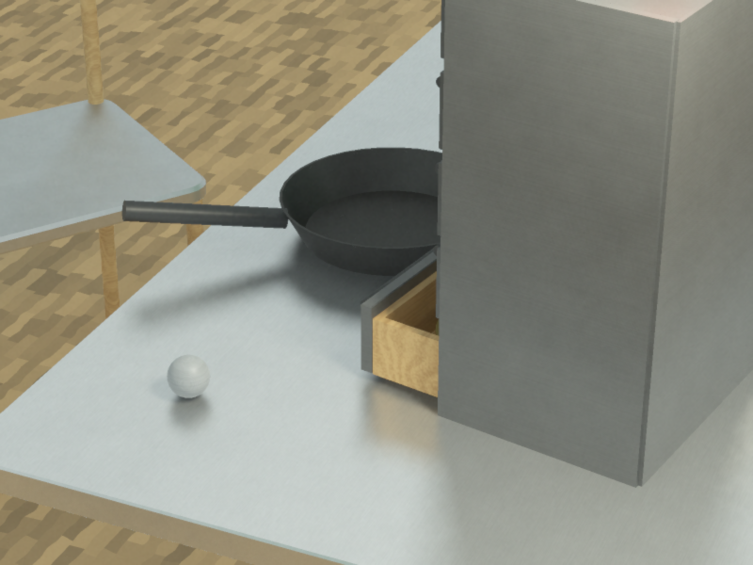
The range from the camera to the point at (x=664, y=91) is 144 cm.
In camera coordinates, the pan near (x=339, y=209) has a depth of 206 cm.
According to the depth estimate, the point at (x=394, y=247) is 190 cm from the camera.
